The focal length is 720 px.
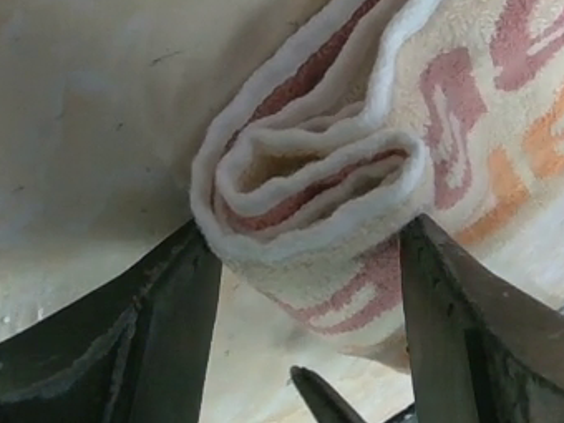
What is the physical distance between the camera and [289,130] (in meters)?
0.126

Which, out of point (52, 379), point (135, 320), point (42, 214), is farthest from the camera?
point (42, 214)

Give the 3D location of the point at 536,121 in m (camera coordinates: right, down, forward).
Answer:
(0.068, -0.024, 0.187)

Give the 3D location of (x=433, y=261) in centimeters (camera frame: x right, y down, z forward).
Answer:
(2.4, 0.8, 11.6)

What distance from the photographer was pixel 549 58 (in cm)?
17.0

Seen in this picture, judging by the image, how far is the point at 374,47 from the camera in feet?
0.421

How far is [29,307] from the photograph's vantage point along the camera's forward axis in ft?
0.438

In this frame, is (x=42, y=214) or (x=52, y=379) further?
(x=42, y=214)

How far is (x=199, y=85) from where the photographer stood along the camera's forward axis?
0.123 m

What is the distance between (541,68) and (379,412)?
208mm

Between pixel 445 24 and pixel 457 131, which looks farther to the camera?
pixel 457 131

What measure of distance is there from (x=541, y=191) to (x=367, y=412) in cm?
14.4

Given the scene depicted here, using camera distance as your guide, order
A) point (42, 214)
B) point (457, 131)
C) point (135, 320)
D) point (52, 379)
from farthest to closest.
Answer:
point (457, 131) > point (42, 214) > point (135, 320) > point (52, 379)

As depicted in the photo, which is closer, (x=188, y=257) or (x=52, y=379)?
(x=52, y=379)

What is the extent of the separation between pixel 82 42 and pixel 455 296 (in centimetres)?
6.4

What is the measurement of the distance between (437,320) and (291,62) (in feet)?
0.171

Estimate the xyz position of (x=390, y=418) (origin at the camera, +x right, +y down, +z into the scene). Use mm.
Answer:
(53, 100, 360)

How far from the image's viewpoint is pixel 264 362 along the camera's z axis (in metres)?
0.219

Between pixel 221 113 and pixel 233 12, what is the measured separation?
0.020m

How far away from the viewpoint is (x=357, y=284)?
0.153 meters

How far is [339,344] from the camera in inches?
7.00

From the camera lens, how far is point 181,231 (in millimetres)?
131

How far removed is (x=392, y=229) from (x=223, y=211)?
3.3 centimetres
